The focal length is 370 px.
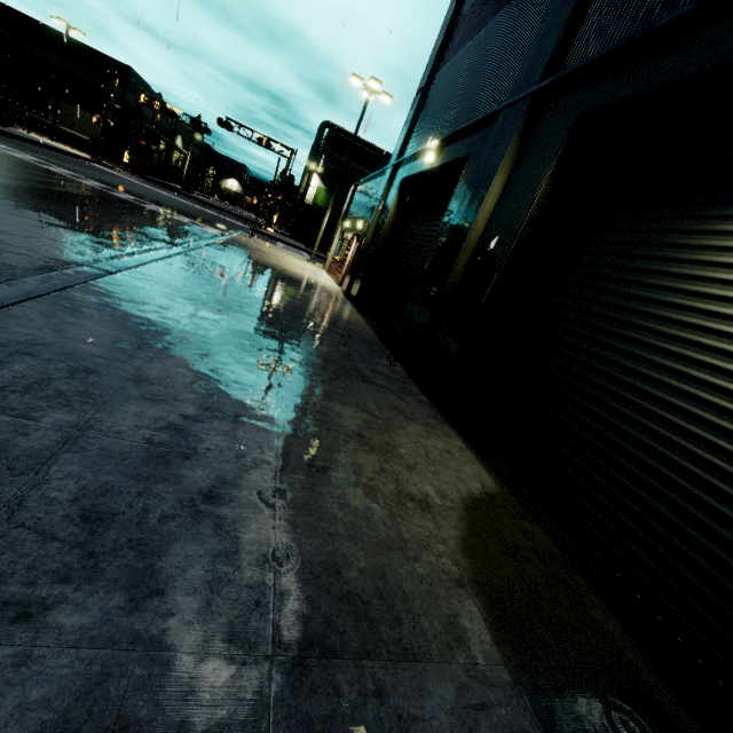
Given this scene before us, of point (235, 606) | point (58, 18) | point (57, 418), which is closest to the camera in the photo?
point (235, 606)

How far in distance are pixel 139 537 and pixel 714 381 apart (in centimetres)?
412

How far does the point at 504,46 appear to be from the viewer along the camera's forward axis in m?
7.78

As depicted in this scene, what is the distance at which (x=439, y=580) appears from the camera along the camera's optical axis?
2297 millimetres

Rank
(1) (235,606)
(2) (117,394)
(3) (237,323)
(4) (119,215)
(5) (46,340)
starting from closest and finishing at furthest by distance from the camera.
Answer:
(1) (235,606), (2) (117,394), (5) (46,340), (3) (237,323), (4) (119,215)

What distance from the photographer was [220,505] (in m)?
2.16

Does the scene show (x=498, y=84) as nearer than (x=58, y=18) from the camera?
Yes

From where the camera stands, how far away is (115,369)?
3055 millimetres

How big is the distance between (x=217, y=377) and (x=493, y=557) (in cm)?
291

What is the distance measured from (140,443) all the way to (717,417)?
4224 millimetres

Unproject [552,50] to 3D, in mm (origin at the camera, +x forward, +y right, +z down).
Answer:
(5578, 2833, -4802)

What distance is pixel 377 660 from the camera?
1684 millimetres

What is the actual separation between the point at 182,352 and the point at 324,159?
54.4 m

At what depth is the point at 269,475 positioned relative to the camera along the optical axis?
8.46ft

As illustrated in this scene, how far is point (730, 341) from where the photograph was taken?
2.92 meters

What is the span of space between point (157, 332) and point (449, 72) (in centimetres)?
1173

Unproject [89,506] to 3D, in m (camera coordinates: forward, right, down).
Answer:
(1.83, -1.38, 0.70)

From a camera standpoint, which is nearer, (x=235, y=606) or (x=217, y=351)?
(x=235, y=606)

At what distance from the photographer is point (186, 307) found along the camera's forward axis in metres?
5.26

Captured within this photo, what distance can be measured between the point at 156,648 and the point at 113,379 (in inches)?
85.4

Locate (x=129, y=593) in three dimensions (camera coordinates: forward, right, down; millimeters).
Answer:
(1533, -989, 951)

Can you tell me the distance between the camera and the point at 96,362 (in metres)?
3.04
